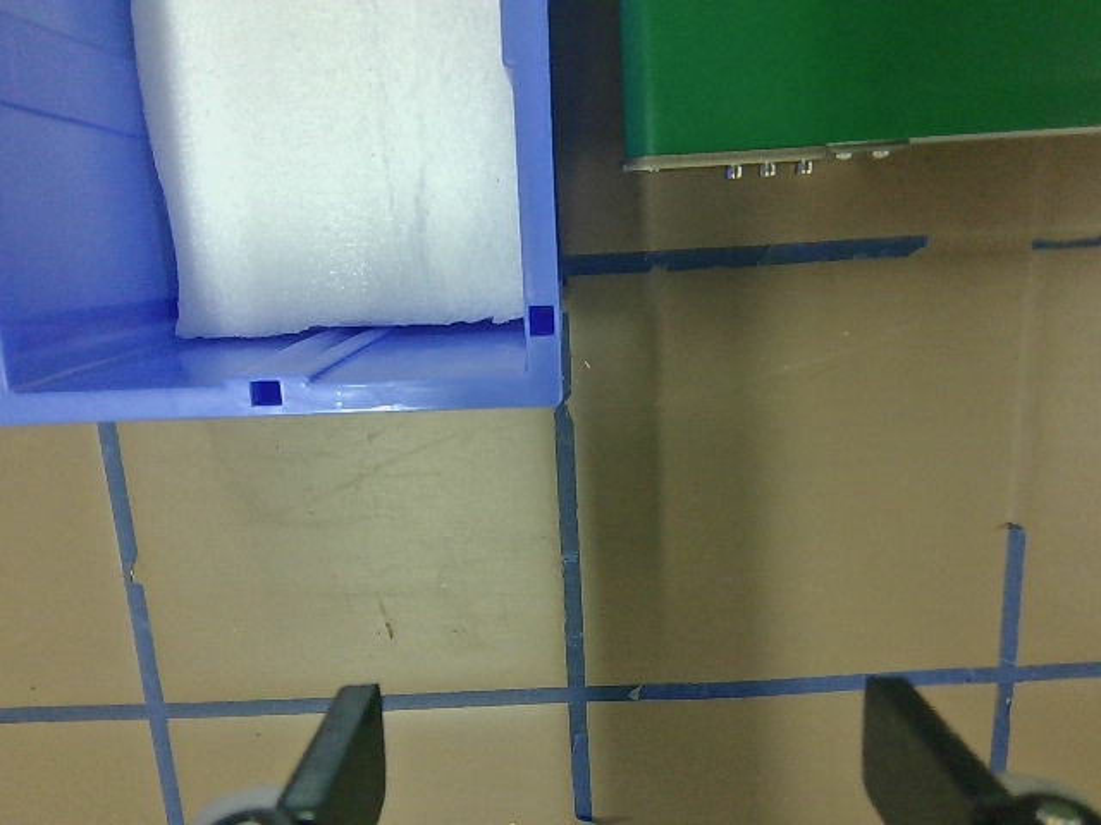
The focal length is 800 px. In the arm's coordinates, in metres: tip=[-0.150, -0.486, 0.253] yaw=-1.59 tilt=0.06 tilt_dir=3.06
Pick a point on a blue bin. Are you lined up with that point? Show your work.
Blue bin: at (93, 351)
Going straight down, the gripper lands at: (584, 438)
Error right in the picture ≈ -0.198 m
Error up in the picture ≈ 0.059 m
Picture right, in the arm's axes = (cos(yaw), sin(yaw)) = (cos(-1.59), sin(-1.59)) = (-0.019, -1.000)
Picture up, in the arm's axes = (-sin(yaw), cos(yaw)) = (1.000, -0.019)
Move = error right × picture right + error up × picture up = -0.198 × (-0.019, -1.000) + 0.059 × (1.000, -0.019) = (0.063, 0.197) m
New position = tip + move = (-0.150, -0.486) + (0.063, 0.197) = (-0.087, -0.289) m
Distance to move = √(0.063² + 0.197²) = 0.207 m
Lined up (within 0.02 m)? 0.207 ≥ 0.02, so no
